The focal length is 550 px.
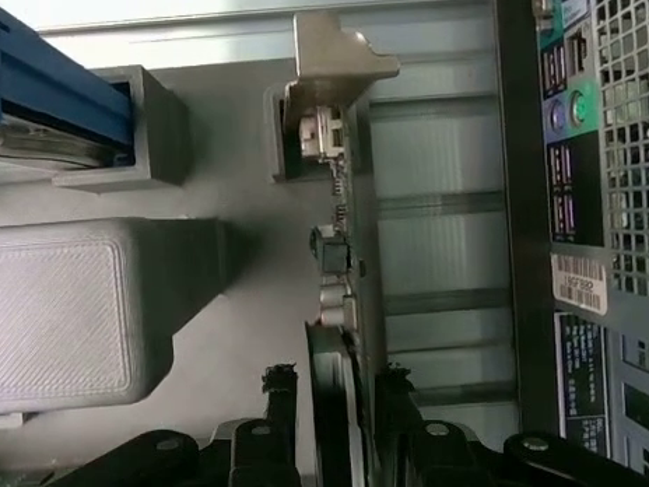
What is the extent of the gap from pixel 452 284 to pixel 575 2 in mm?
112

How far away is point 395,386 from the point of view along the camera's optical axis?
0.138 m

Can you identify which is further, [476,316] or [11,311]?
[476,316]

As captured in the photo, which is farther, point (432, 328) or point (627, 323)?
point (432, 328)

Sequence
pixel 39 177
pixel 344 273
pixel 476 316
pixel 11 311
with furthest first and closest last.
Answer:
pixel 476 316 → pixel 39 177 → pixel 344 273 → pixel 11 311

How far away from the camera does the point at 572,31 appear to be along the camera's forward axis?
7.14 inches

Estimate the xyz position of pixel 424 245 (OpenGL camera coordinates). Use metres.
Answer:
(0.041, -0.001, -0.229)

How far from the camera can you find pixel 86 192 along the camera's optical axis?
0.716 feet

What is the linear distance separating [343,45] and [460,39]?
14.2 centimetres

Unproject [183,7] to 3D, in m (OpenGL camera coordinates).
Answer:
(-0.058, 0.097, -0.221)

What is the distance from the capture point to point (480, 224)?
228mm

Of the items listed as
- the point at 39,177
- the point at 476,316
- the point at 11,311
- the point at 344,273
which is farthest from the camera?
the point at 476,316

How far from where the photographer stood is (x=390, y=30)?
22.3 cm

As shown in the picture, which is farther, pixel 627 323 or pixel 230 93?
pixel 230 93

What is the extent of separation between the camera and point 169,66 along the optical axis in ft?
0.729

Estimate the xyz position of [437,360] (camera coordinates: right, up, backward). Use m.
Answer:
(0.047, -0.048, -0.231)

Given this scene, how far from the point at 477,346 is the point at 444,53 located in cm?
12.1

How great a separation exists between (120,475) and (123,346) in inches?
0.95

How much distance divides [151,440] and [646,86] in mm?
150

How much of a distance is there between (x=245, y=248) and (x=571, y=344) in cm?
13.2

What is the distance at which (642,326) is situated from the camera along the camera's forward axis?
159 mm

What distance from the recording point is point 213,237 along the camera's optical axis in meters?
0.206

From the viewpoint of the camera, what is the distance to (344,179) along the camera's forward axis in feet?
0.495
